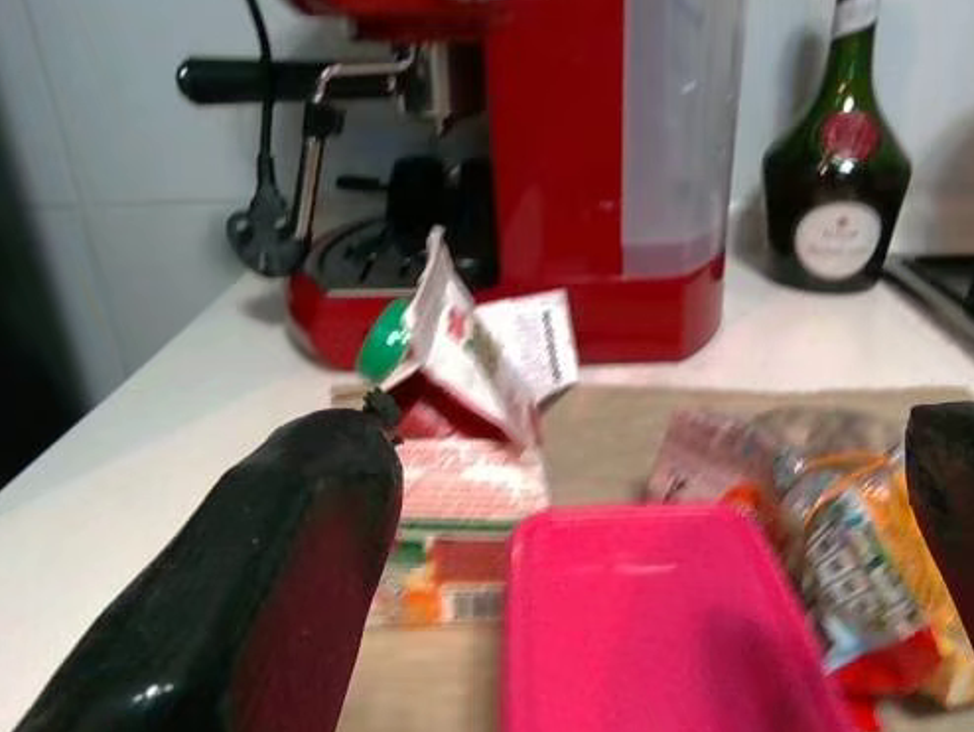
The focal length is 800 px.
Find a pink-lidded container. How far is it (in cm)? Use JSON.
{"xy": [673, 654], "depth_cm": 16.5}
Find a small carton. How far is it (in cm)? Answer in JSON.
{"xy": [470, 348], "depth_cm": 23.9}
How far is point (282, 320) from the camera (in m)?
0.512
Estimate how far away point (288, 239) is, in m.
0.446
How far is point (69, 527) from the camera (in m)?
0.313
